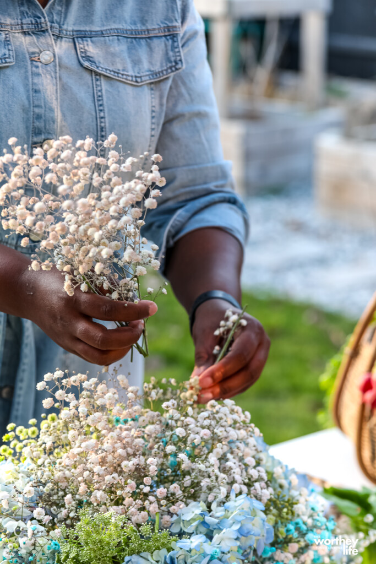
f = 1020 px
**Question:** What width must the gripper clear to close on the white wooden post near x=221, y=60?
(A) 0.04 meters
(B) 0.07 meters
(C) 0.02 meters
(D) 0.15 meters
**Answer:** B

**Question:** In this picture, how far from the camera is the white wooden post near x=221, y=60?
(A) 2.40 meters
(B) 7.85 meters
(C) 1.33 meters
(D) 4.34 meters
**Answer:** D

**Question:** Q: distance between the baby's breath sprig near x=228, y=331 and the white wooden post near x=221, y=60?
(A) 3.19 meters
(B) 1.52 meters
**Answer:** A

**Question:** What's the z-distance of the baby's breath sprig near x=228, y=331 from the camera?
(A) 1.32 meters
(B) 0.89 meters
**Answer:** A

